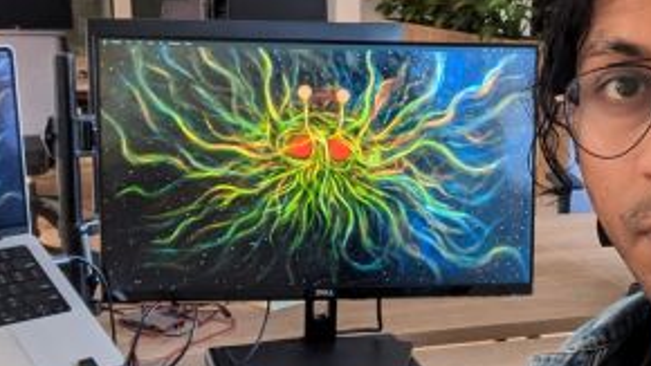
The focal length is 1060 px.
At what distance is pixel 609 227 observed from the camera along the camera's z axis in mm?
912

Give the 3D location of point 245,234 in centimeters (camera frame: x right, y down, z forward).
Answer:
(-11, 7, 145)

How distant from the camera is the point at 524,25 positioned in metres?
4.55

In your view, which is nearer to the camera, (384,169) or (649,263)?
(649,263)

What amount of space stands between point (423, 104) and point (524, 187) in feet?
0.61

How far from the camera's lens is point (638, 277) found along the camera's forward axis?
0.89 metres

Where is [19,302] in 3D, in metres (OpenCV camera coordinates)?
(-0.38, 0.15, 1.36)

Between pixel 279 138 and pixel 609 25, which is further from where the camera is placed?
pixel 279 138

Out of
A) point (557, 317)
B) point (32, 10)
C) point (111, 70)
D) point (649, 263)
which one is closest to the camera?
point (649, 263)

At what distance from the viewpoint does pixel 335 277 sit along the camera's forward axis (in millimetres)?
1467

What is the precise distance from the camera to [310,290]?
1.47 meters

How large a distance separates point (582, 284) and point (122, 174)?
3.79 feet

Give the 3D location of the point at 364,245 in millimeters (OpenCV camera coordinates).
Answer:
(55, 87, 1467)

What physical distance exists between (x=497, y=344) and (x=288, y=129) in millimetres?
718

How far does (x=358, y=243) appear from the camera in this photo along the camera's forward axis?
4.81 feet

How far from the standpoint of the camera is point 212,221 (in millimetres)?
1446

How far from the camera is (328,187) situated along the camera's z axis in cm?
145

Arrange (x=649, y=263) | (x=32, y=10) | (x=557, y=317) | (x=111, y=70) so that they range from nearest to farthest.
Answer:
(x=649, y=263), (x=111, y=70), (x=557, y=317), (x=32, y=10)

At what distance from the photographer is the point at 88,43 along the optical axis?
4.71ft

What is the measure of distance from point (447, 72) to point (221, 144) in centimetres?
32

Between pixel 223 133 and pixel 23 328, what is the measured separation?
356 millimetres

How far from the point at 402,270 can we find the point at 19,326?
504 millimetres
